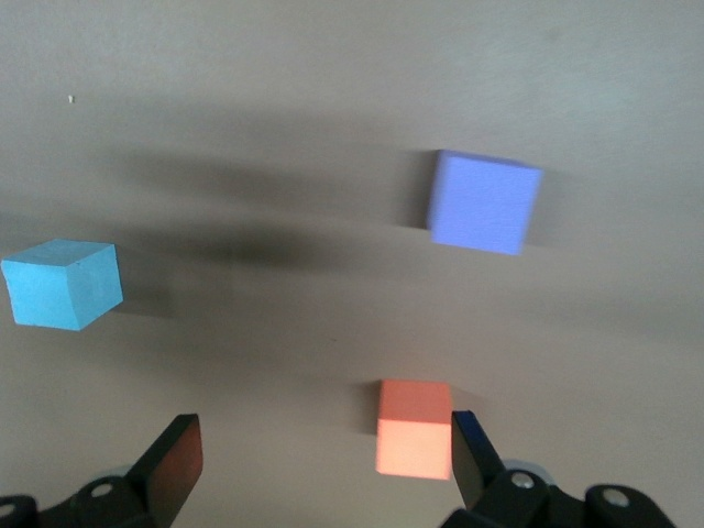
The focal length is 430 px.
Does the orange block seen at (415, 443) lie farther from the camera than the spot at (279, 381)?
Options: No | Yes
No
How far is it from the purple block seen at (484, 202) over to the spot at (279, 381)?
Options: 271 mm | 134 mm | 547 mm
271 mm
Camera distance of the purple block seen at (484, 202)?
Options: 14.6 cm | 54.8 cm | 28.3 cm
28.3 cm
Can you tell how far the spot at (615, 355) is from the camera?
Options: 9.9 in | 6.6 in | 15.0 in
15.0 in
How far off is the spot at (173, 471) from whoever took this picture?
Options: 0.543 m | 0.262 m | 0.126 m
0.126 m
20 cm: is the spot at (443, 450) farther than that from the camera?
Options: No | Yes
Yes
